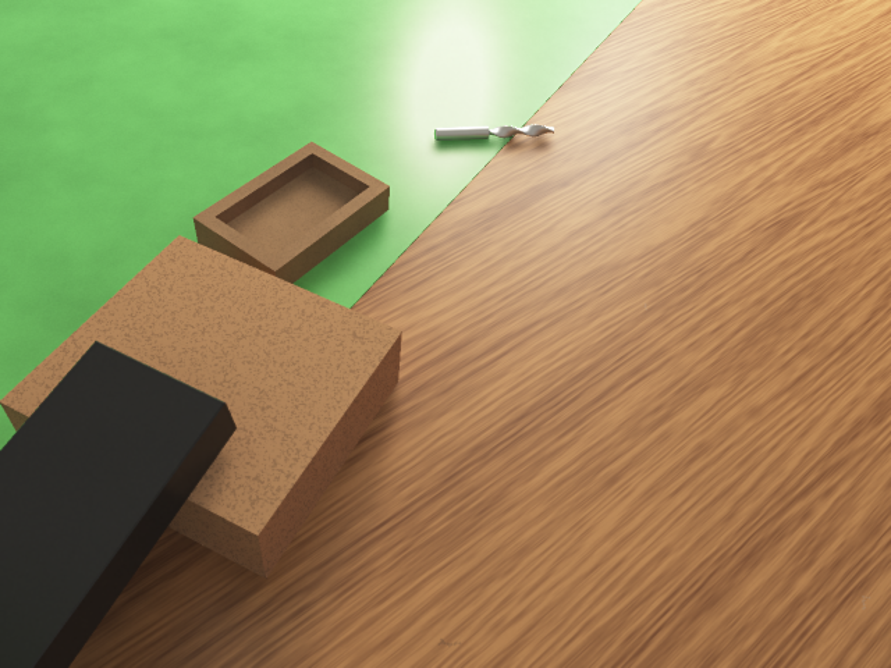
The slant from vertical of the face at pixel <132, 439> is 81 degrees.
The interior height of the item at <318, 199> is 0.8 cm.
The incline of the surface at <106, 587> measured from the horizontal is 90 degrees.
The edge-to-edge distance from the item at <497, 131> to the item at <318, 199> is 5.8 cm.
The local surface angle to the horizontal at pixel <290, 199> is 0 degrees.
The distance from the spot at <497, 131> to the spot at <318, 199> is 11.0 cm.
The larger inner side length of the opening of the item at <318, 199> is 6.2 cm.
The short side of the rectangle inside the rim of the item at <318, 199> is 3.6 cm.
